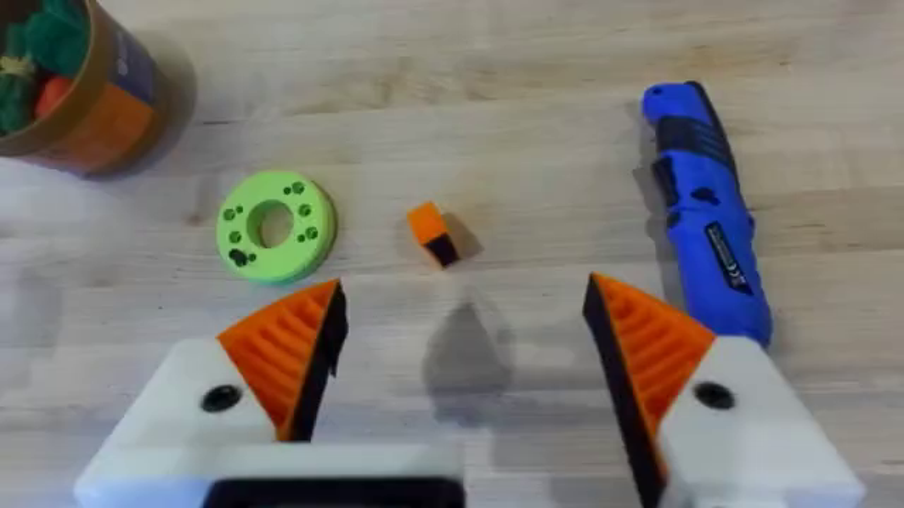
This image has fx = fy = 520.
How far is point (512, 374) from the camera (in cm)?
37.5
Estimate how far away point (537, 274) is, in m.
0.39
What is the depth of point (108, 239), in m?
0.43
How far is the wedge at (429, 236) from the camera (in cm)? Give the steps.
Physical size: about 2.2 cm
Endpoints: (416, 243), (448, 228)
Size in pixels = sqrt((448 - 416)^2 + (243 - 228)^2) = 35 px
Distance = focal length * physical size / size in pixels = 520 * 2.2 / 35 = 32.7 cm
